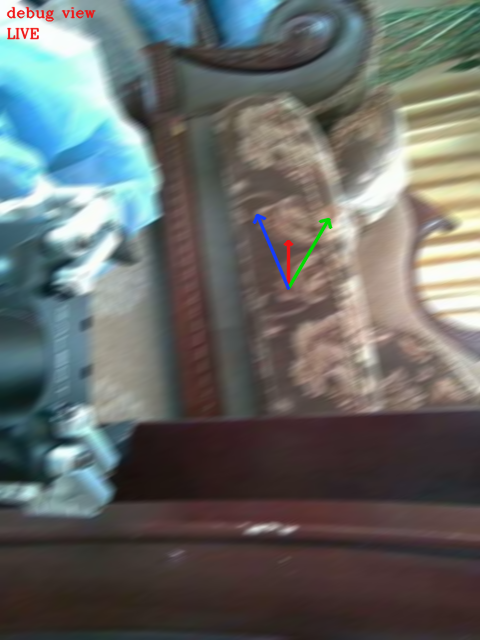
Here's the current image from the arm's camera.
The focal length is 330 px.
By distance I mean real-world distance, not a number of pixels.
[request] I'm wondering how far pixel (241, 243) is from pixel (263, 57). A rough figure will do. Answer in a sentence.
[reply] Measured in 3D, the distance from pixel (263, 57) to pixel (241, 243) is 59 cm.
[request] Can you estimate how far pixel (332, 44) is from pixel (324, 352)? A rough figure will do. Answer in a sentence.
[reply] The distance of pixel (324, 352) from pixel (332, 44) is about 89 cm.
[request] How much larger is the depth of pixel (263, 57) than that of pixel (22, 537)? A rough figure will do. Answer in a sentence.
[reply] Pixel (263, 57) is farther from the camera than pixel (22, 537) by 76 cm.
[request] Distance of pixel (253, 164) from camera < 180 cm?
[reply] yes
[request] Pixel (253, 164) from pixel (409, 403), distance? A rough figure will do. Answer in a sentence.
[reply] Pixel (253, 164) and pixel (409, 403) are 101 cm apart.
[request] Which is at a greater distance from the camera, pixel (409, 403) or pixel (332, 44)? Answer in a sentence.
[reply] Looking at pixel (409, 403) and pixel (332, 44), the one further back is pixel (409, 403).
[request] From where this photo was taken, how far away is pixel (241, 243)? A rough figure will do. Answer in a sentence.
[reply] From the look of it, pixel (241, 243) is 86 cm from the camera.
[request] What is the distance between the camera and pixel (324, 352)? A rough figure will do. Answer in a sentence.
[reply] The camera's distance to pixel (324, 352) comes out to 80 cm.
